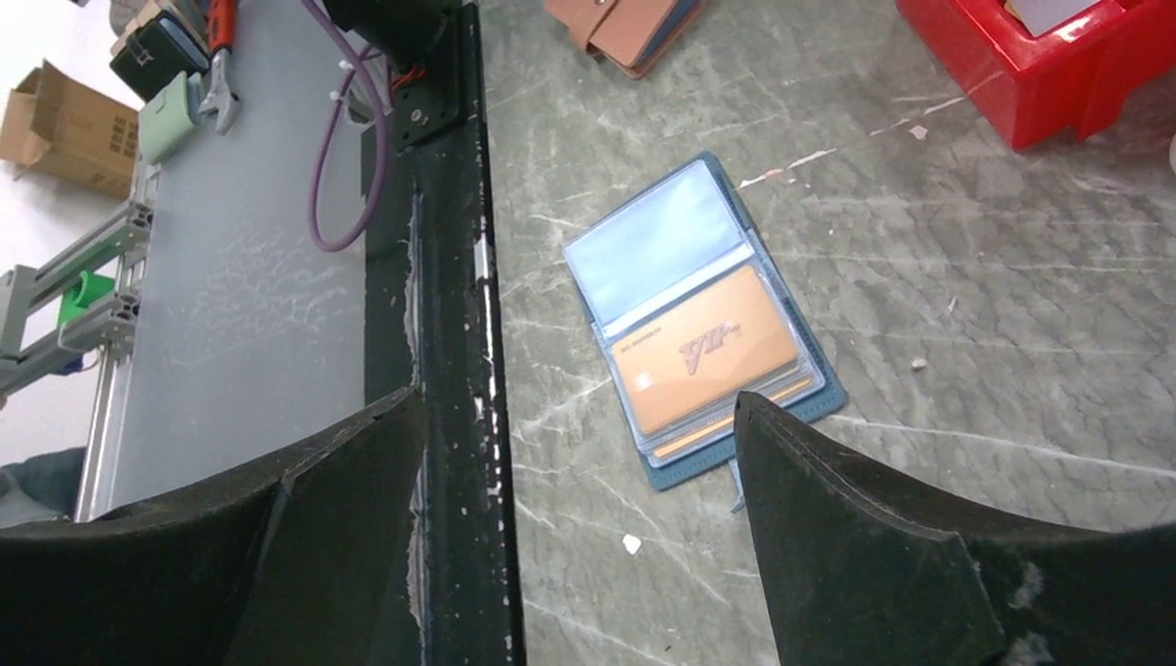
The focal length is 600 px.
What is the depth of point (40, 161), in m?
2.054
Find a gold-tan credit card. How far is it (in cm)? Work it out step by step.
Pixel: (720, 340)
Opposite edges: (624, 386), (776, 310)
Size in pixels = sqrt((776 - 624)**2 + (386 - 310)**2) = 170 px
Actual size ~ 8.6 cm
Distance = focal length * actual size / size in pixels = 600 * 8.6 / 170 = 30.4 cm
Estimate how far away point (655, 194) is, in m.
0.328
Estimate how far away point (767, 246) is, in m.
0.308
